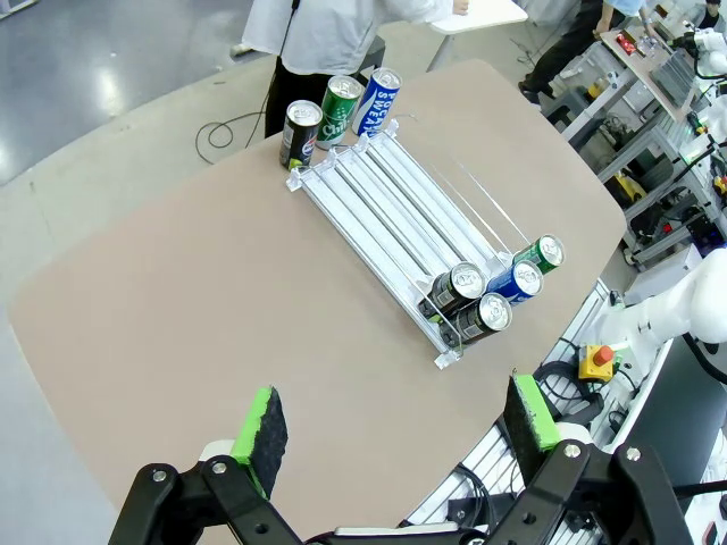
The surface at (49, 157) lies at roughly 1.40 m from the camera.
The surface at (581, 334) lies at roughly 0.90 m from the camera.
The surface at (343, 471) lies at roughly 0.51 m from the camera.
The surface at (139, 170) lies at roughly 1.51 m from the camera.
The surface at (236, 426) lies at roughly 0.49 m from the camera.
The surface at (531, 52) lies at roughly 2.82 m from the camera.
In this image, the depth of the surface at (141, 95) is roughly 1.65 m.
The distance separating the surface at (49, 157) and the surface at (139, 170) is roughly 0.48 m.
